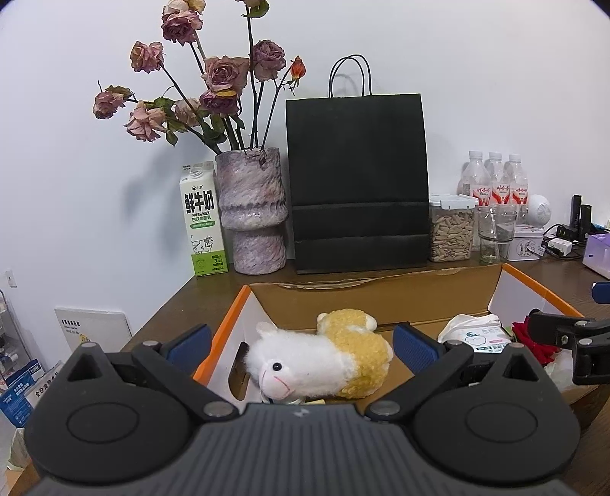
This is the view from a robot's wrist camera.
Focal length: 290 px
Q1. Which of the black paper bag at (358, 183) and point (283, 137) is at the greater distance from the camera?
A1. Point (283, 137)

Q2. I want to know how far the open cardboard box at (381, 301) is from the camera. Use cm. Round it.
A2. 32 centimetres

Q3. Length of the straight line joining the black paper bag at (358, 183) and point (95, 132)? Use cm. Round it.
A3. 74 centimetres

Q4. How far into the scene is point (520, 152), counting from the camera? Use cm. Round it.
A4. 53 centimetres

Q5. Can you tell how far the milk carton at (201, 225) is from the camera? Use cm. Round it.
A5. 55 centimetres

